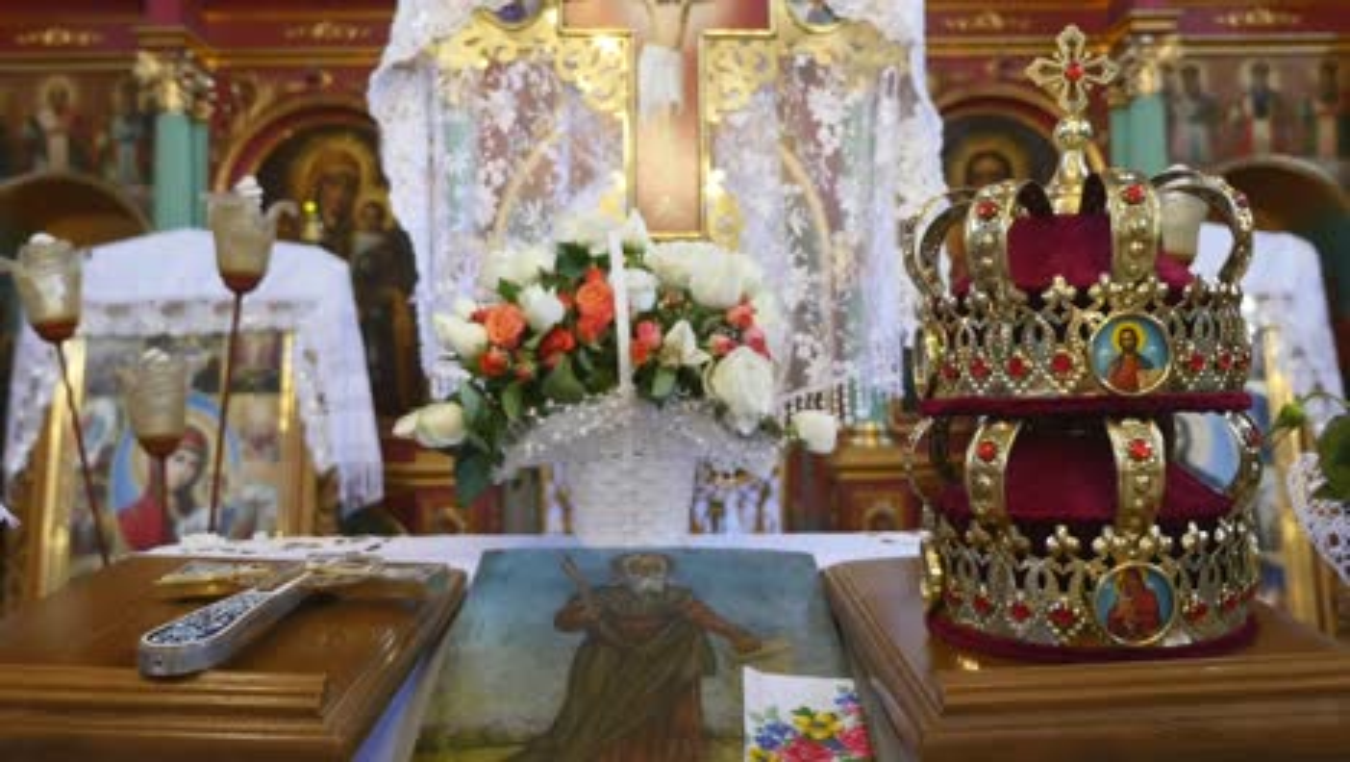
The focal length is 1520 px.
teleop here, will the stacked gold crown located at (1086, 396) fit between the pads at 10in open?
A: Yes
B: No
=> A
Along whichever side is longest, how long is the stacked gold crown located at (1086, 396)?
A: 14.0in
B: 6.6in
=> A
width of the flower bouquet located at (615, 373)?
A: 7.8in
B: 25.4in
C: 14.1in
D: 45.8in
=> C
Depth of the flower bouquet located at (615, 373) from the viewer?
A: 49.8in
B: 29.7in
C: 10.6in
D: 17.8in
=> A
